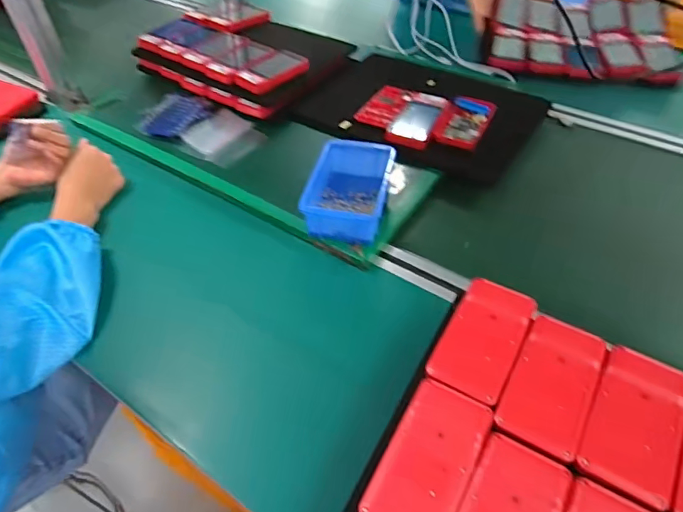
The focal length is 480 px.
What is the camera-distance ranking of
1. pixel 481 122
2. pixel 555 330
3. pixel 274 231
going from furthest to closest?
1. pixel 481 122
2. pixel 274 231
3. pixel 555 330

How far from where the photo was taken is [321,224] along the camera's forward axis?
0.601 metres

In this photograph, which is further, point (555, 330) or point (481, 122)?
point (481, 122)

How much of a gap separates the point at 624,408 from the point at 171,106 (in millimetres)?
773

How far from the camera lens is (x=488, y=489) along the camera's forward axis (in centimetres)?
35.3

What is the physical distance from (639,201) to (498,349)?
62.2 cm

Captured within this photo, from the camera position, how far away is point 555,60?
96.3cm

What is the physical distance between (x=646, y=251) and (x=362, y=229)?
0.584m

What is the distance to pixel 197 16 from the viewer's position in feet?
3.160

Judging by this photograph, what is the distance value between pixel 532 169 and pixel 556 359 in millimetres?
712

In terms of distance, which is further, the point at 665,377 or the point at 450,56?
the point at 450,56

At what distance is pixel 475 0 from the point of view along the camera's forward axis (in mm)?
1065

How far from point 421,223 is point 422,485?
1.317 ft

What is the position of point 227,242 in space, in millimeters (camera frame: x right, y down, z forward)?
(-147, -17, 610)

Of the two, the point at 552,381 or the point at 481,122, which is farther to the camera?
the point at 481,122

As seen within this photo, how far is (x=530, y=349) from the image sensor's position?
430 mm

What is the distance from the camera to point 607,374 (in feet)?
1.355

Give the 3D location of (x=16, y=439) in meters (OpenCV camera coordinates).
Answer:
(-0.417, 0.235, 0.600)

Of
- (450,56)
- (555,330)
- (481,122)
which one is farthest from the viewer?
(450,56)

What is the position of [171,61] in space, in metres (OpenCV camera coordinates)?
(-0.311, -0.353, 0.862)

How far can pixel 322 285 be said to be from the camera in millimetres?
593

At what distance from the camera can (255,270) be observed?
60.7 centimetres

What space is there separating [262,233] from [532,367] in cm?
35.5
